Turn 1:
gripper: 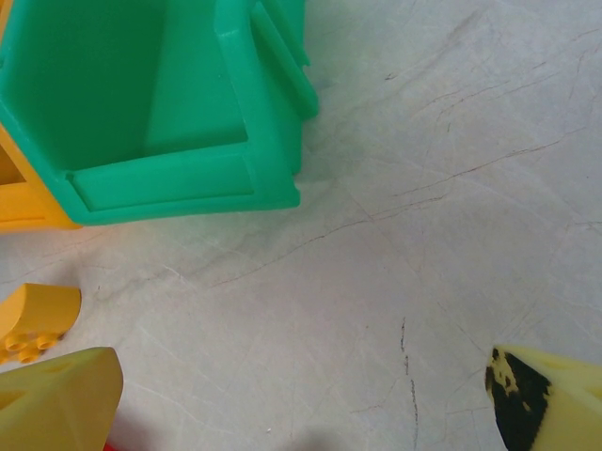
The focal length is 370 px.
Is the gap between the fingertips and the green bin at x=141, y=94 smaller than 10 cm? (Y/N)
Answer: N
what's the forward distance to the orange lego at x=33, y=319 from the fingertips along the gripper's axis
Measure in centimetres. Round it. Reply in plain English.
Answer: For the fingertips to be even with the orange lego at x=33, y=319, the arm must advance 8 cm.
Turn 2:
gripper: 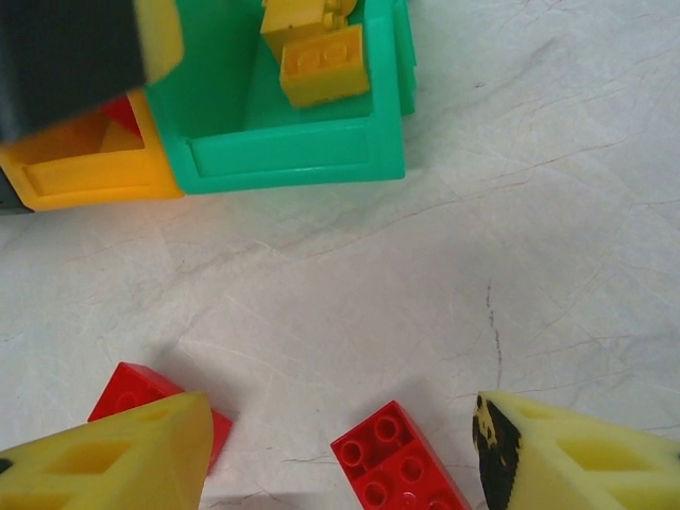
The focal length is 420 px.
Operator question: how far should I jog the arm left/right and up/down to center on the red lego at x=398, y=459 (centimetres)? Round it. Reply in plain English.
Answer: To face the red lego at x=398, y=459 head-on, the hand should translate 2 cm to the right and 6 cm down.
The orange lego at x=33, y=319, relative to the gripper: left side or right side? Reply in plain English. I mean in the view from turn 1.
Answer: To bring the tool in line with the orange lego at x=33, y=319, nudge it left.
